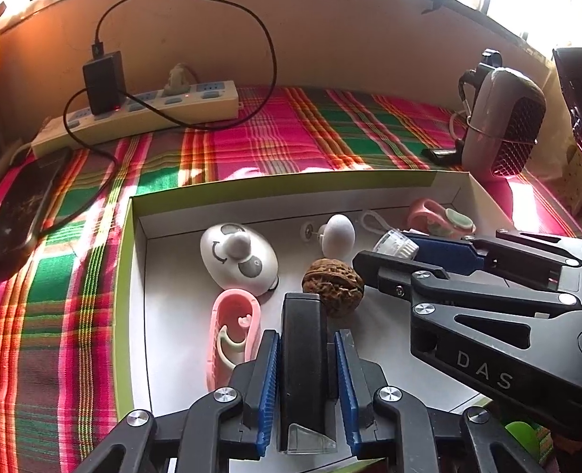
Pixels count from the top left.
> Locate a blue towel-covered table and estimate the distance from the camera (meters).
No blue towel-covered table visible
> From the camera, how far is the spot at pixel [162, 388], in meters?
0.109 metres
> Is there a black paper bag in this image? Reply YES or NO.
NO
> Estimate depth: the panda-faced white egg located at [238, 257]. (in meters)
0.137 metres
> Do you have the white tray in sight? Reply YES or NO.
YES
